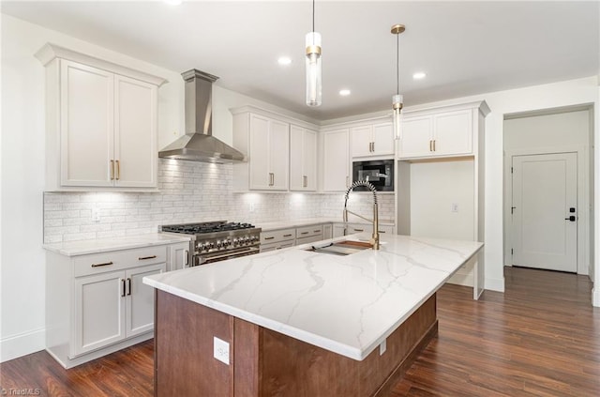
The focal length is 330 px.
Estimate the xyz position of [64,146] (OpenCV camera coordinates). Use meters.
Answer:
(-1.89, -0.41, 2.63)

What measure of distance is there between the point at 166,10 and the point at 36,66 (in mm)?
1251

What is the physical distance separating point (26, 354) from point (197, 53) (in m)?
3.01

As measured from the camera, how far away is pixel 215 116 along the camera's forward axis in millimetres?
4207

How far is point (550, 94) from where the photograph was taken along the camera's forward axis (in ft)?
13.5

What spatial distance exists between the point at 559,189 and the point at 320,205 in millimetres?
4046

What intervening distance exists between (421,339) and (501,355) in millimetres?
637

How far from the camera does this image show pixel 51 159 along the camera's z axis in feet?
8.82

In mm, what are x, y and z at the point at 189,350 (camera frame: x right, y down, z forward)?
(-529, 730, 1583)

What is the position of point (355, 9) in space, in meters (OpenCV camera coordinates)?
(0.42, -1.42, 2.49)

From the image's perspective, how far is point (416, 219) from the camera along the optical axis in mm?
5199

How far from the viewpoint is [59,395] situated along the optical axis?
2.15 m

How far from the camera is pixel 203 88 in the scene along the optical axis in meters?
3.80

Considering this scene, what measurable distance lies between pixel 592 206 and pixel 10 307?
22.4 feet

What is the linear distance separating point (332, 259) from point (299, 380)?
81 centimetres

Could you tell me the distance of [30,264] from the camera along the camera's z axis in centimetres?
272

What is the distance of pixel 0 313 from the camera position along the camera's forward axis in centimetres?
255

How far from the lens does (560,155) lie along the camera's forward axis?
550 cm

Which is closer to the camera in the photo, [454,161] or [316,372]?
[316,372]

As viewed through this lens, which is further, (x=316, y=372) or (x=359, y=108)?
(x=359, y=108)

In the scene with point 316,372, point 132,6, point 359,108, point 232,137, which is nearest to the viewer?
point 316,372

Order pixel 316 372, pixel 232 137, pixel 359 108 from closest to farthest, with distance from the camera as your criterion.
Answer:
pixel 316 372 → pixel 232 137 → pixel 359 108

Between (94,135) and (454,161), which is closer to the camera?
(94,135)
